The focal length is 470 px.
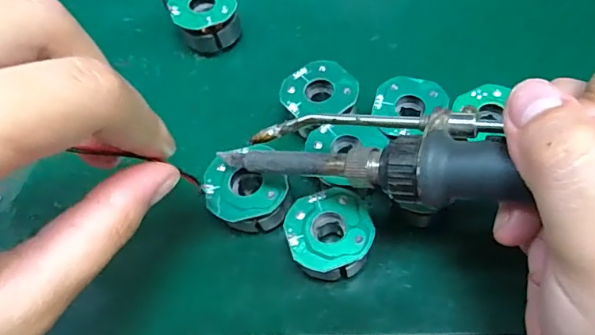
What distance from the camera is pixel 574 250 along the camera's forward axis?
0.098 metres

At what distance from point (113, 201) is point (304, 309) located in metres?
0.080

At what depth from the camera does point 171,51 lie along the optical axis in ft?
0.851

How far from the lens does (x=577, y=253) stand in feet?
0.320

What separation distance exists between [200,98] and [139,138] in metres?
0.113

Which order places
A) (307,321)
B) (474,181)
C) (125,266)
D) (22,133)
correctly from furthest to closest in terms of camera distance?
(125,266) → (307,321) → (474,181) → (22,133)

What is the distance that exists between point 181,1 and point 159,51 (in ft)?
0.100

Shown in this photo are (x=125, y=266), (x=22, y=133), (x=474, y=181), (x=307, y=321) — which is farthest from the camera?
(x=125, y=266)

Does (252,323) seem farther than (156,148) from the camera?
Yes

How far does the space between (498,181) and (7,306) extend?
116 millimetres

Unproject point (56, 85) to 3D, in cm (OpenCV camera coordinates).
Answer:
(-4.6, -1.6, 10.4)

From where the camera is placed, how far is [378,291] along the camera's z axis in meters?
0.175

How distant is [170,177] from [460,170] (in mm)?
82

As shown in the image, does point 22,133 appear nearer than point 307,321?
Yes

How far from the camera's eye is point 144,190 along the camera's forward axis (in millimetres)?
138

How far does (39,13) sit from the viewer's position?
0.383 ft

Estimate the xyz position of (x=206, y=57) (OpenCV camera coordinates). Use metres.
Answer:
(-0.043, -0.055, 0.253)

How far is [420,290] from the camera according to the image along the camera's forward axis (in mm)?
173

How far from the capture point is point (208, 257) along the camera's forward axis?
197 millimetres

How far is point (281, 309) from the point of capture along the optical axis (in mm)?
180

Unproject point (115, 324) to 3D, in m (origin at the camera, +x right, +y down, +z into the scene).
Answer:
(-0.065, 0.058, 0.187)

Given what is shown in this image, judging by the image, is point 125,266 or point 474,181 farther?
point 125,266
